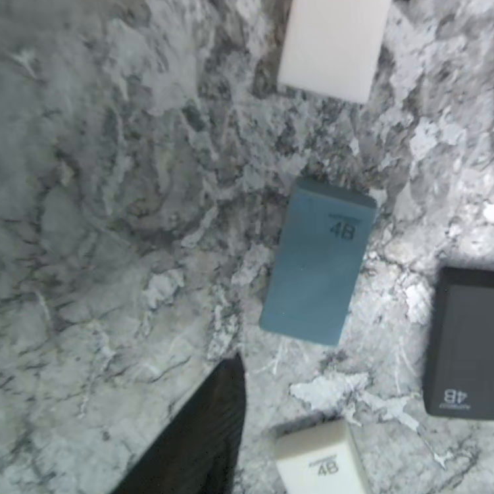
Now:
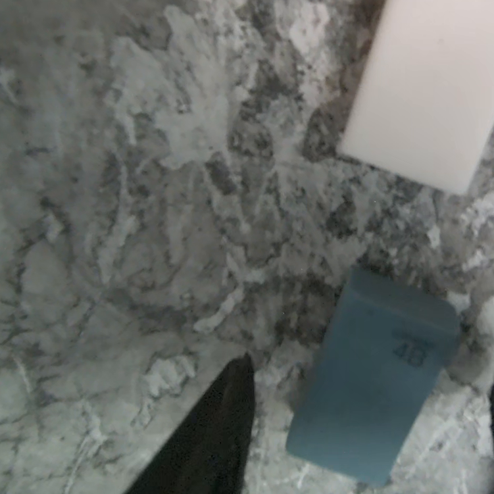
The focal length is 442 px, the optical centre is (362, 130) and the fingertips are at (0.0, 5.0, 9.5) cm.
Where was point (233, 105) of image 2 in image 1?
[200, 62]
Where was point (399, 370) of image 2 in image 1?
[336, 245]
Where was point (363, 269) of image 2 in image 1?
[305, 178]
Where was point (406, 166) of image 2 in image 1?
[323, 87]
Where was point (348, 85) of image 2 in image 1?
[280, 39]
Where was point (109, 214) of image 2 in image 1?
[110, 158]
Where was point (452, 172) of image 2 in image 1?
[356, 86]
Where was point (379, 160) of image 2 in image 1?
[304, 84]
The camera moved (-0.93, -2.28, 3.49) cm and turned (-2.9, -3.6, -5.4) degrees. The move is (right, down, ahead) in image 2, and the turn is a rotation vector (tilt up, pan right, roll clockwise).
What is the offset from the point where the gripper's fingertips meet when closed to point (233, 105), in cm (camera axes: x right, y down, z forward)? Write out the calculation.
Match in image 1: (200, 62)
Lens distortion: small
With the camera's turn undone = (200, 62) rotated by (2.9, 3.6, 5.4) degrees = (237, 27)
Parallax in y = 27 - 105 = -78 px
Pixels from centre = 27 - 130 = -103 px
Depth = (focal length · move down - pixels from centre · move ahead) / parallax = (442 · (-2.28) - (-103) · 3.49) / (-78) = (-1007.76 - (-359.47)) / (-78) = -648.29 / (-78) = 8.3 cm
Right of the camera = (x - centre x) · depth / focal length = (233 - 362) · 8.3 / 442 = -2.4 cm
Down from the camera = (y - centre y) · depth / focal length = (105 - 130) · 8.3 / 442 = -0.5 cm
From the fingertips = (right, down, depth) - fingertips = (-2.4, -0.5, 8.3) - (0.0, 5.0, 9.5) = (-2.4, -5.5, -1.2) cm
Between the fingers? no
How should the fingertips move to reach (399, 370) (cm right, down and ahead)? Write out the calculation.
Match in image 1: (336, 245)
Lens distortion: small
With the camera's turn undone = (336, 245) rotated by (2.9, 3.6, 5.4) degrees = (354, 220)
Parallax in y = 220 - 370 = -150 px
Pixels from centre = 220 - 130 = 90 px
Depth = (focal length · move down - pixels from centre · move ahead) / parallax = (442 · (-2.28) - 90 · 3.49) / (-150) = (-1007.76 - 314.1) / (-150) = -1321.86 / (-150) = 8.8 cm
Right of the camera ≈ 0.7 cm
Down from the camera ≈ 4.5 cm
From the fingertips = (right, down, depth) - fingertips = (0.7, 4.5, 8.8) - (0.0, 5.0, 9.5) = (0.7, -0.5, -0.7) cm
Between the fingers? yes
